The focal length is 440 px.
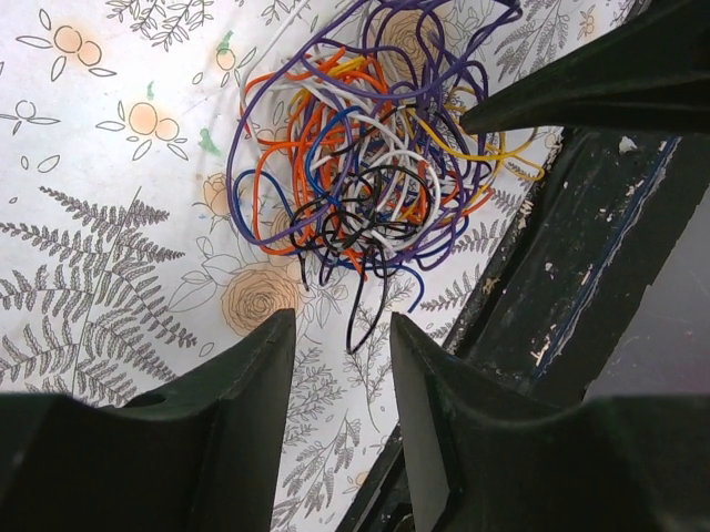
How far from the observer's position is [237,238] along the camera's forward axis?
207mm

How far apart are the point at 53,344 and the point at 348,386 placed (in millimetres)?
149

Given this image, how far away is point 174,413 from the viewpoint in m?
0.061

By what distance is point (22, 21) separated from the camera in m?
0.159

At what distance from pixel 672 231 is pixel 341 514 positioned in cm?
30.3

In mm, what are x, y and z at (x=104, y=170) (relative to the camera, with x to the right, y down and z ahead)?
(-101, -42, 181)

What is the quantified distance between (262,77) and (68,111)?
7.9 cm

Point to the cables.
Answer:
(361, 177)

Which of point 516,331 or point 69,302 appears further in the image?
point 516,331

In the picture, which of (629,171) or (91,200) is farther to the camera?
(629,171)

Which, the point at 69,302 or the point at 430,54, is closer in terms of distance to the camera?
the point at 69,302

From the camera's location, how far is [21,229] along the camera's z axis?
0.176 m

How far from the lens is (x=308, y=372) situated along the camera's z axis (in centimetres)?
24.0

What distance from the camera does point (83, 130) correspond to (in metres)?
0.174

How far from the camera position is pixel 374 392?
10.20 inches

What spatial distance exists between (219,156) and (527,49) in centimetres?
17.2

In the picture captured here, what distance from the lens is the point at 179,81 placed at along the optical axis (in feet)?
0.594

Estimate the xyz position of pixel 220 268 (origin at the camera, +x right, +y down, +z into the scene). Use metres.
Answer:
(-0.060, -0.001, 0.208)
